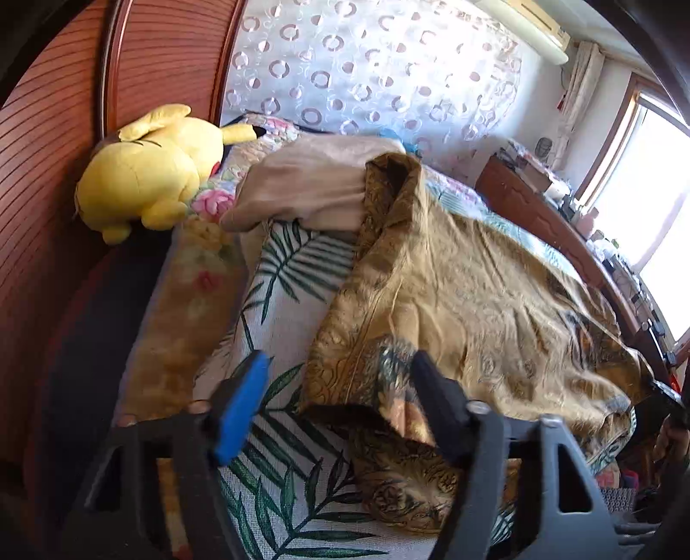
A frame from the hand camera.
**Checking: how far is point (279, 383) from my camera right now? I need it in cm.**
Roughly 13.4 cm.

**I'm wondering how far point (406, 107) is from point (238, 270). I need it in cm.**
Roughly 192.0 cm.

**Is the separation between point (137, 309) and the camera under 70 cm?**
Yes.

